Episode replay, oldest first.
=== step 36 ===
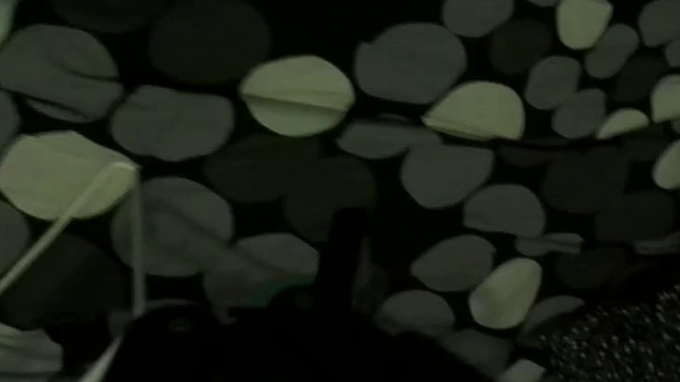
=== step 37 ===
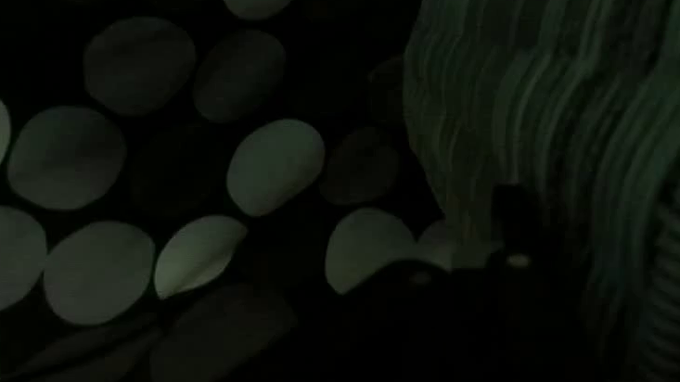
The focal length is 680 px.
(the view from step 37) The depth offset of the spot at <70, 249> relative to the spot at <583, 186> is 23.1 cm.
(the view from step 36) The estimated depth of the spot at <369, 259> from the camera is 64.4 cm.
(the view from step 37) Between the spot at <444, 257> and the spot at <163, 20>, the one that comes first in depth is the spot at <163, 20>.
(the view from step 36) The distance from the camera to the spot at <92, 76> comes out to 49.6 cm.
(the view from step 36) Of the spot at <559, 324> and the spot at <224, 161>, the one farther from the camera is the spot at <559, 324>.
